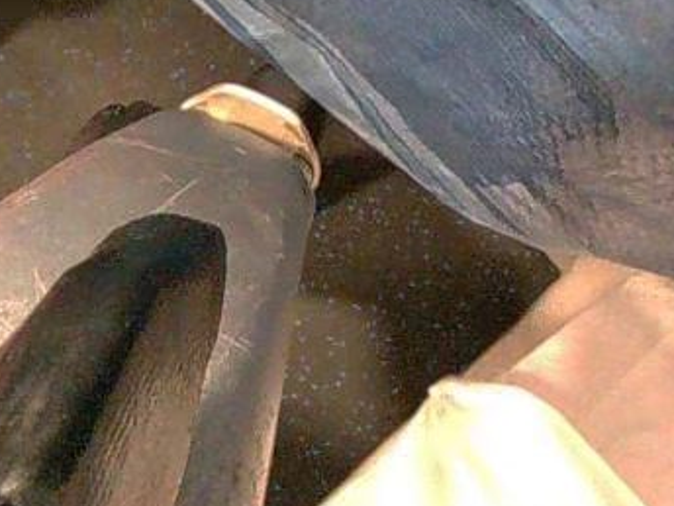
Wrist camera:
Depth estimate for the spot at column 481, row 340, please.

66.1 cm

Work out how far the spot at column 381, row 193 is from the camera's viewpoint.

62.1 cm

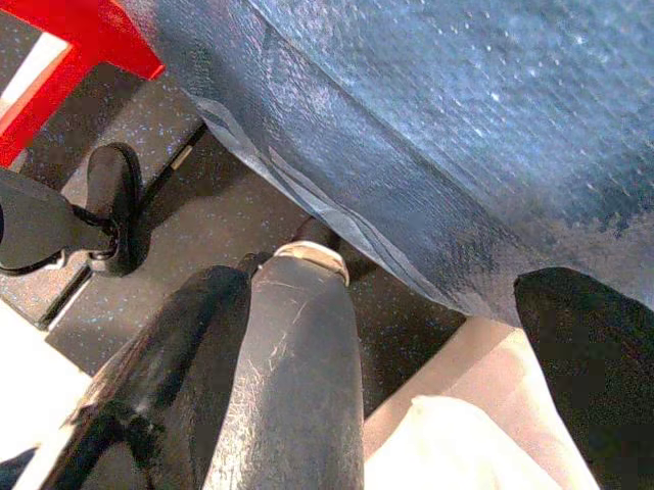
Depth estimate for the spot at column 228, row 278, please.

8.6 cm

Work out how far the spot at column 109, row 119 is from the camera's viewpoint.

59.2 cm

